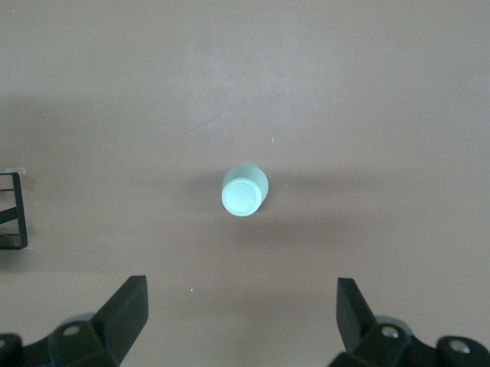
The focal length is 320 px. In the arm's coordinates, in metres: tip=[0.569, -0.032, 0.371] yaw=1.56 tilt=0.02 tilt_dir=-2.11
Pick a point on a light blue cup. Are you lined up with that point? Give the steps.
Light blue cup: pixel (245, 185)
Spot straight below the gripper: (260, 187)
Error right in the image ≈ -0.020 m
Error up in the image ≈ 0.005 m
Image right, in the arm's axes = (cos(yaw), sin(yaw)) = (cos(1.56), sin(1.56)) = (0.011, 1.000)
Image up, in the arm's axes = (-sin(yaw), cos(yaw)) = (-1.000, 0.011)
Move = error right * image right + error up * image up = -0.020 * (0.011, 1.000) + 0.005 * (-1.000, 0.011) = (-0.005, -0.020) m
New position = tip + move = (0.569, -0.032) + (-0.005, -0.020) = (0.564, -0.052) m
Length of the move = sqrt((-0.005)^2 + (-0.020)^2) = 0.021 m
Lined up (within 0.02 m)? 0.021 >= 0.02, so no
